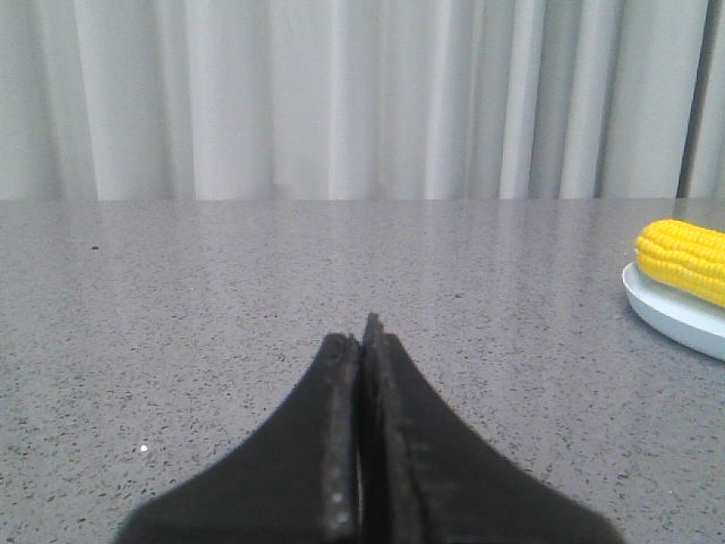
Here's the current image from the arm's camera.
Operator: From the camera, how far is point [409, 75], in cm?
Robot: 72.5 cm
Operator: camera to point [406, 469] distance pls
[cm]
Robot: 7.1 cm
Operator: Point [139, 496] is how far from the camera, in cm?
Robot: 23.1 cm
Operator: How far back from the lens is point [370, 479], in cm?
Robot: 8.8 cm
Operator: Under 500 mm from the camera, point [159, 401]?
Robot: Yep
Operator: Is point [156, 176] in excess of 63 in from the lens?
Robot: Nope
